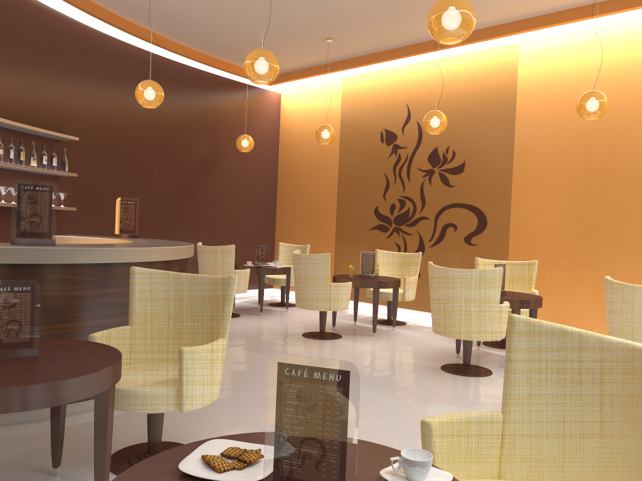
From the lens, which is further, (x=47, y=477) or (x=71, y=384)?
(x=47, y=477)

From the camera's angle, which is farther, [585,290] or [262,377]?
[585,290]

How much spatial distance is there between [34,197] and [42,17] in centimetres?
406

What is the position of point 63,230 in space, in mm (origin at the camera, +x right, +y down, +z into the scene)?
(-3260, -131, 7043)

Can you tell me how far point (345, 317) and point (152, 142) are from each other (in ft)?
12.8

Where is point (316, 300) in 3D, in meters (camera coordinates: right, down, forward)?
(-0.05, 0.68, 6.30)

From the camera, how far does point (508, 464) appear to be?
191 cm

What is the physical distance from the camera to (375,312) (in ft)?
22.2

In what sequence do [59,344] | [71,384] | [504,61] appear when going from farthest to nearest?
[504,61] > [59,344] > [71,384]

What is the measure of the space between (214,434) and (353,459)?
2452 mm

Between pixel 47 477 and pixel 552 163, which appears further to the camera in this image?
pixel 552 163

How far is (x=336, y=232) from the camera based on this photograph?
31.3ft

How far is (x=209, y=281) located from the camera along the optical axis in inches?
128

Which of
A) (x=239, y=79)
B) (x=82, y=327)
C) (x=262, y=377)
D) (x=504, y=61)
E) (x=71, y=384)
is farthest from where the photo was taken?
(x=239, y=79)

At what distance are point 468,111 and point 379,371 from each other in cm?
440

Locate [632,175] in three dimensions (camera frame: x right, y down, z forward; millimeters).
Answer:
(3630, -755, 6470)

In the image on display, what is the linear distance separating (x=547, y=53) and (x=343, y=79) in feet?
11.3

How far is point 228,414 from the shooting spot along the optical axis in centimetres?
377

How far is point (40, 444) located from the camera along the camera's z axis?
10.3 feet

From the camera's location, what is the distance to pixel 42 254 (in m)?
3.39

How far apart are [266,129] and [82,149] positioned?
149 inches

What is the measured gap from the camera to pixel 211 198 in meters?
9.42

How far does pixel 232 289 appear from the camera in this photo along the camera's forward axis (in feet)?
9.84
